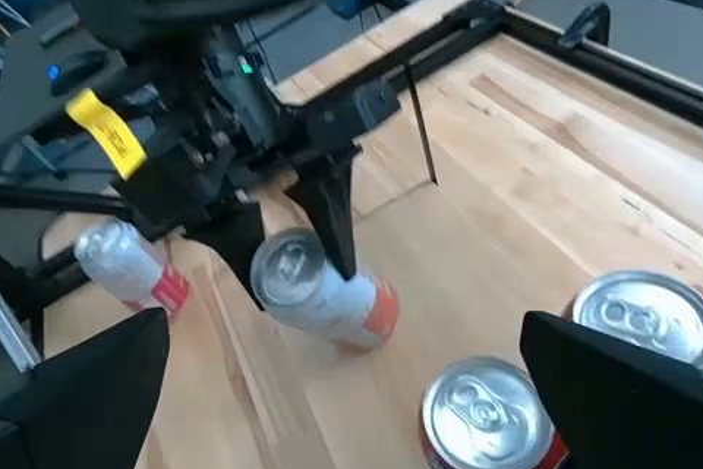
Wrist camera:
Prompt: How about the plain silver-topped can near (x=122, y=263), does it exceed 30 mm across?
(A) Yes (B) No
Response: (A) Yes

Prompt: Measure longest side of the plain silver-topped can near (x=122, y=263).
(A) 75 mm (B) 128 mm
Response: (B) 128 mm

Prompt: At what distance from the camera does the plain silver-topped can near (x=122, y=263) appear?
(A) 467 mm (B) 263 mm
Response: (A) 467 mm

